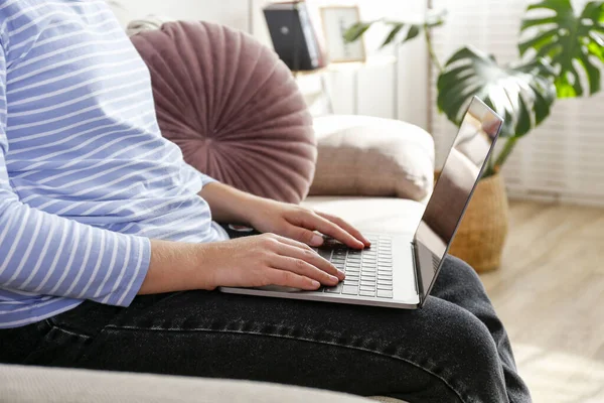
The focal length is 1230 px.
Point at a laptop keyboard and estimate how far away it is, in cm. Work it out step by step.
Pixel: (361, 268)
Opposite edges: (315, 249), (392, 276)
Span in pixels = sqrt((392 - 315)^2 + (276 - 249)^2) = 82 px
Actual span ≈ 9.7 cm
Depth = focal length * actual span / span in pixels = 1230 * 9.7 / 82 = 145.5 cm
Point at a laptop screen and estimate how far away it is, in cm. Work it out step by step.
Pixel: (454, 190)
Opposite edges: (422, 301), (486, 106)
Span in pixels = sqrt((486 - 422)^2 + (301 - 106)^2) = 205 px
Actual span ≈ 24.5 cm
Depth = focal length * actual span / span in pixels = 1230 * 24.5 / 205 = 147.0 cm
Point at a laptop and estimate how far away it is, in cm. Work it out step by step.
Pixel: (416, 250)
Opposite edges: (339, 302), (502, 121)
Span in pixels = sqrt((502 - 339)^2 + (302 - 121)^2) = 244 px
Actual span ≈ 28.9 cm
Depth = focal length * actual span / span in pixels = 1230 * 28.9 / 244 = 145.7 cm
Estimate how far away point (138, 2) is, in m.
2.379
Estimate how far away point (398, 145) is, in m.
2.189
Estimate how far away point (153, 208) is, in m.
1.462
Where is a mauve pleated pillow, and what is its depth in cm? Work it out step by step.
Pixel: (231, 108)
Opposite edges: (158, 31), (307, 190)
Span in pixels = sqrt((307 - 158)^2 + (190 - 31)^2) = 218 px
Actual span ≈ 33.9 cm
Depth = focal length * actual span / span in pixels = 1230 * 33.9 / 218 = 191.3 cm
